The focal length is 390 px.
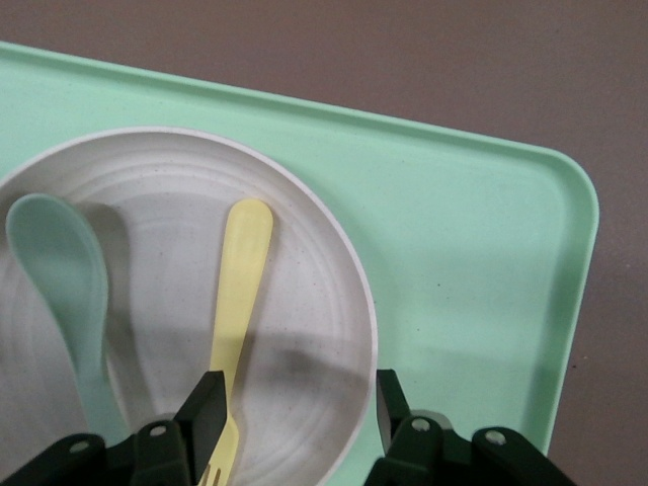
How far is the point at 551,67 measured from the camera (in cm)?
20.2

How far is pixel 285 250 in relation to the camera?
19.7cm

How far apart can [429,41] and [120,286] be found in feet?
0.65

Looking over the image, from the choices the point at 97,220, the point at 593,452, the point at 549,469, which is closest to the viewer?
the point at 549,469

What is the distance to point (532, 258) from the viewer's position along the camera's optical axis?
0.20 meters

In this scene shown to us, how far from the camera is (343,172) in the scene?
0.20 meters

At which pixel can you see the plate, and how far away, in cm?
(315, 334), 19.9 cm

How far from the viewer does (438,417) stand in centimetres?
19.5

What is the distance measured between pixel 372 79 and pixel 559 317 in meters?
0.16

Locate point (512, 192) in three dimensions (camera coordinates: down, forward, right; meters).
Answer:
(-0.027, 0.202, 0.096)

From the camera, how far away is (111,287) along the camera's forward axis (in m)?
0.19

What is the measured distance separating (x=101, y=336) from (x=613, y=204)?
0.27 meters

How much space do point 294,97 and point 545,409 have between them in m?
0.21

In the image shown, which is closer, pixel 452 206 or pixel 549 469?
pixel 549 469

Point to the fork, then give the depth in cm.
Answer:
[238, 303], 18.6 cm

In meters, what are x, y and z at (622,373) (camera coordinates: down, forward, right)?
(0.071, 0.216, 0.164)

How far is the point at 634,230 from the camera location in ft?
0.69

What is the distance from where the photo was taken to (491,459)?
96 millimetres

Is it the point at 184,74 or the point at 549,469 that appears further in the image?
the point at 184,74
